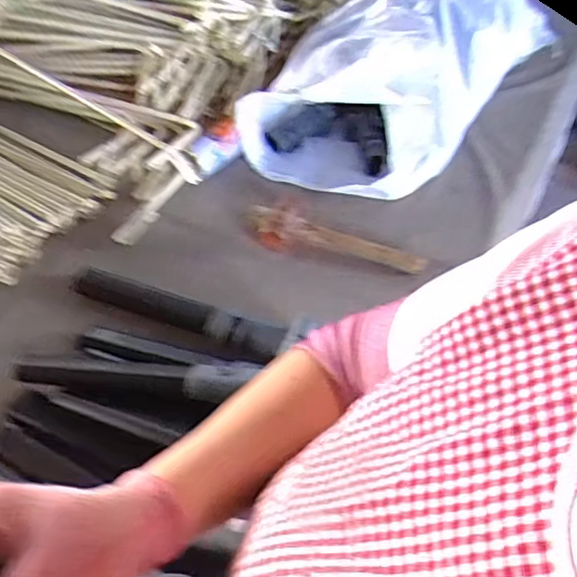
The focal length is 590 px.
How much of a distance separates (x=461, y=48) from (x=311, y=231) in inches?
19.03

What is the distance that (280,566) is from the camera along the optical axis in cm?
27.2

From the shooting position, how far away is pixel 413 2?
1.132 meters

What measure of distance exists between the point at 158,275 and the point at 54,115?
50.5 cm

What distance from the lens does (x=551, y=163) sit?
1.416 meters

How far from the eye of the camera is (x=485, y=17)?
1200 millimetres

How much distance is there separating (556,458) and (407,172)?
35.88 inches

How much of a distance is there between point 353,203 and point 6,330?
24.05 inches

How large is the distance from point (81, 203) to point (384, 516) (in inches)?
34.12

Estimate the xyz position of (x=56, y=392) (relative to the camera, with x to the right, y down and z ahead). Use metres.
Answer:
(-0.290, 0.130, 0.734)

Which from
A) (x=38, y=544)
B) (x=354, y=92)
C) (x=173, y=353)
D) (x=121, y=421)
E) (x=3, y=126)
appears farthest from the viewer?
(x=3, y=126)

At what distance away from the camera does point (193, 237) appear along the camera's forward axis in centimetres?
97.4

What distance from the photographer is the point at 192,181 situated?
1.056 metres

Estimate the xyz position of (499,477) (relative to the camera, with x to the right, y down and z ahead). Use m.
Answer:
(0.077, 0.069, 0.222)

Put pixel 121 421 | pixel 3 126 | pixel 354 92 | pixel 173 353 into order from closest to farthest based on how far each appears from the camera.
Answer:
pixel 121 421 → pixel 173 353 → pixel 354 92 → pixel 3 126

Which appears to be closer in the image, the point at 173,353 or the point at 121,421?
the point at 121,421

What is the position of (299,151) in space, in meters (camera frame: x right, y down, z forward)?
(0.021, -0.274, 1.177)

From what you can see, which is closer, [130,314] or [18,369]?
[18,369]

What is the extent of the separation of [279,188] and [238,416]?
30.60 inches

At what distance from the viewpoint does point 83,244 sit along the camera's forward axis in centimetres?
96.5

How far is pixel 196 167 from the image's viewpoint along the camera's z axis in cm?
105.3

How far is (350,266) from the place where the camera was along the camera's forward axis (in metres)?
0.957

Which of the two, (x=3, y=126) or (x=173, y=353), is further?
(x=3, y=126)
